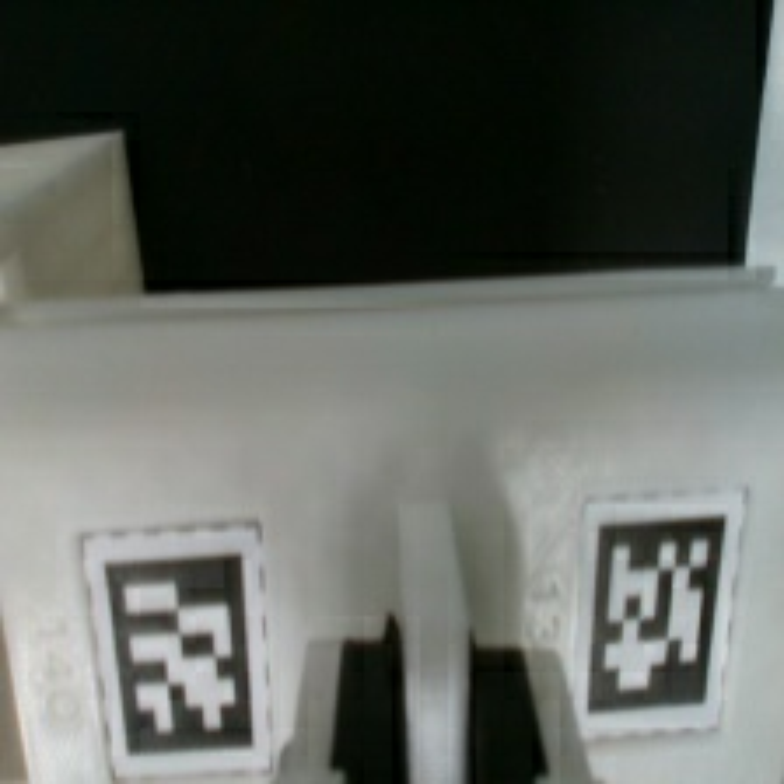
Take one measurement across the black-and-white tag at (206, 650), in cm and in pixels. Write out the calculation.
True span: about 2.4 cm
Opposite edges: (101, 656), (265, 647)
Span in the image = sqrt((265 - 101)^2 + (656 - 647)^2) = 164 px
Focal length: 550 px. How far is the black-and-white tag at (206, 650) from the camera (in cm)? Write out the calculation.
Depth = focal length * true span / span in the image = 550 * 2.4 / 164 = 8.0 cm
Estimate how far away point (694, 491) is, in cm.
8.2
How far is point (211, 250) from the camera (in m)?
0.13
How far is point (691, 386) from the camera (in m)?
0.08
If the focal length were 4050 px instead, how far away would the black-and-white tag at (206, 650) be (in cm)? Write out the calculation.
Depth = focal length * true span / span in the image = 4050 * 2.4 / 164 = 59.3 cm
